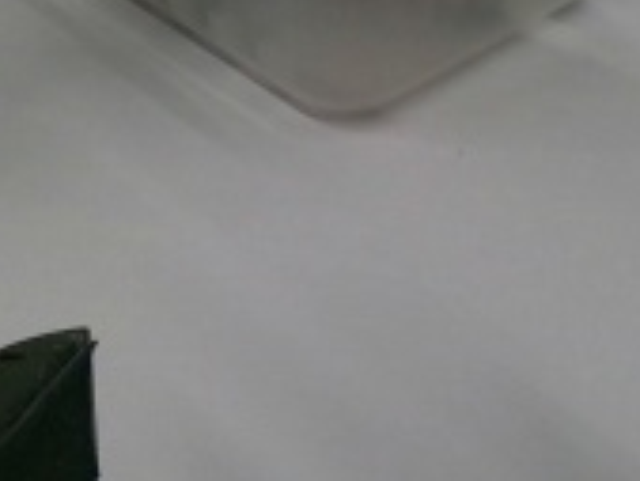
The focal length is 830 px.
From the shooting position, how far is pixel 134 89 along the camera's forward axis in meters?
0.269

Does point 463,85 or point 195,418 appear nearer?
point 195,418

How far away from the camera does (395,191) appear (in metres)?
0.230

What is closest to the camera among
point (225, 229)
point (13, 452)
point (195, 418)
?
point (13, 452)

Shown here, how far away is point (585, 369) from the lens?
0.604 feet

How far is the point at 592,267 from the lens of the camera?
0.208 meters

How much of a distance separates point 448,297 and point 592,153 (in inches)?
2.90

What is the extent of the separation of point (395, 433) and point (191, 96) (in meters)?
0.139

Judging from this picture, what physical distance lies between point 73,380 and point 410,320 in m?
0.119

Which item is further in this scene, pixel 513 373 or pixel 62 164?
pixel 62 164

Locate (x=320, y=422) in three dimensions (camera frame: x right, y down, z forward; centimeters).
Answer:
(0.0, 3.9, 17.5)

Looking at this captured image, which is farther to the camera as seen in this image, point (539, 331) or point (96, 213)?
point (96, 213)

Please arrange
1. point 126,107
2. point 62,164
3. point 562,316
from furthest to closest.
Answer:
point 126,107, point 62,164, point 562,316

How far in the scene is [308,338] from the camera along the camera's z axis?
192 mm

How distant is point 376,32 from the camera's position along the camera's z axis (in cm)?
23.1

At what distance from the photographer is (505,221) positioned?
0.723 ft

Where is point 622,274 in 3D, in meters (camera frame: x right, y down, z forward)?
(0.075, 0.009, 0.206)

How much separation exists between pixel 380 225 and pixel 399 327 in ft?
0.117

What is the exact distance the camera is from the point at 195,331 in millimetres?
194

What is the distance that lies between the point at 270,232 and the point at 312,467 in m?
0.072

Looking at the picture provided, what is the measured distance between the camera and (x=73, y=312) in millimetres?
199

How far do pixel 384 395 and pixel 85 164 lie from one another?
116 mm

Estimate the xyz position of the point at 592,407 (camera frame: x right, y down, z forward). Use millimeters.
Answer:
(59, 36, 177)
